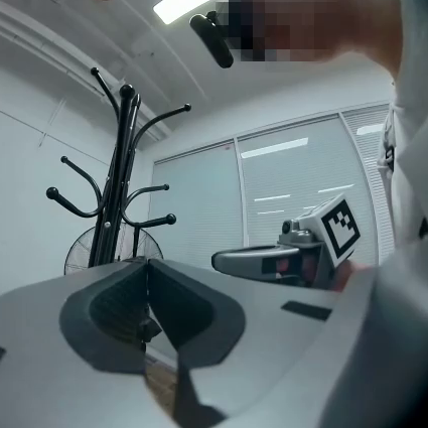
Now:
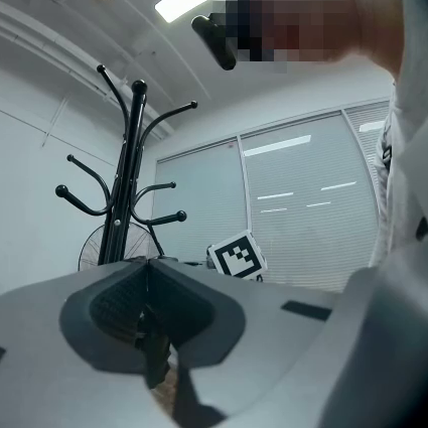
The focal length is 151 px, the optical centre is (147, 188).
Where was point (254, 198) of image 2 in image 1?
[250, 200]
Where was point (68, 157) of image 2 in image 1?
[62, 159]
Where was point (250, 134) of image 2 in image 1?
[247, 136]
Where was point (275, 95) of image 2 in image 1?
[272, 97]
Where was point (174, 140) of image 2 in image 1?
[171, 141]
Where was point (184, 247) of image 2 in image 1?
[181, 248]
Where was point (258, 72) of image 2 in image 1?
[255, 72]
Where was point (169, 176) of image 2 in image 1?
[165, 178]
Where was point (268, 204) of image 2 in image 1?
[265, 207]
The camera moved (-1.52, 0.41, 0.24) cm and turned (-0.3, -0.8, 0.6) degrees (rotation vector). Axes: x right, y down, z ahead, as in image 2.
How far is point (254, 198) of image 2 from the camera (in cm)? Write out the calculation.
Same point in image 1: (250, 200)
Lens distortion: too large to triangulate
Estimated depth ~ 114.2 cm
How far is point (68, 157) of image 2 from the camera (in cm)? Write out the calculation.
Same point in image 1: (62, 159)
Lens distortion: too large to triangulate
Estimated depth ~ 41.6 cm
